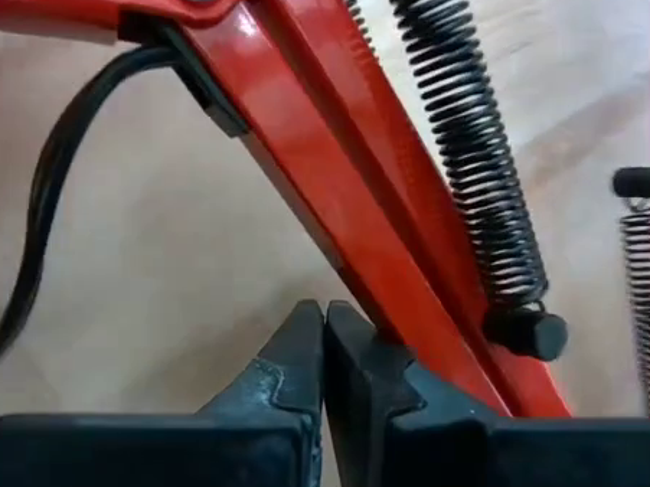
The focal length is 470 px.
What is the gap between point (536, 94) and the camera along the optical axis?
16.0cm

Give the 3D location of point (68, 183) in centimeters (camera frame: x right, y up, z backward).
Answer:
(-6.8, 1.6, -11.8)

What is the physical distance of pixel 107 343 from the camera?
123mm

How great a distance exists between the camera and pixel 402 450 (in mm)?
55

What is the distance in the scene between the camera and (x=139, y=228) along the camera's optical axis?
0.12 m

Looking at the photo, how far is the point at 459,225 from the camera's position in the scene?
0.281ft

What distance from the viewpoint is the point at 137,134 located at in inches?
4.81

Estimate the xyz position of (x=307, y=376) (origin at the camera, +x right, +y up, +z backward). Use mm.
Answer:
(-3, -19, -68)

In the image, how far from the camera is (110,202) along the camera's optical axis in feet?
0.40

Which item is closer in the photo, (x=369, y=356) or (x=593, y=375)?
(x=369, y=356)

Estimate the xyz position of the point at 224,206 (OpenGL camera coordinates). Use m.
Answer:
(-0.029, 0.010, -0.130)

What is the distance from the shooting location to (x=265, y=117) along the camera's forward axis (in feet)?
0.22

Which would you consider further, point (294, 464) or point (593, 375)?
point (593, 375)

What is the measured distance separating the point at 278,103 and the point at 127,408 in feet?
0.33

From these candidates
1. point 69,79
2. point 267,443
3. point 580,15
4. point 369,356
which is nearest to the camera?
point 267,443

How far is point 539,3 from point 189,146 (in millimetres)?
124

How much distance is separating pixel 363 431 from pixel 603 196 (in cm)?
14.1

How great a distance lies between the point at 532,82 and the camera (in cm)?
15.9

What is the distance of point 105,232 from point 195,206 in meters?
0.03

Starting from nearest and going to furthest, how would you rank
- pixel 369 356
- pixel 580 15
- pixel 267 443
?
pixel 267 443 → pixel 369 356 → pixel 580 15

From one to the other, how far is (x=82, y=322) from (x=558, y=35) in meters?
0.17

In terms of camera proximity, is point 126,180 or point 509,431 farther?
point 126,180

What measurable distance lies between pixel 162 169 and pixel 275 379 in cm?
8.0
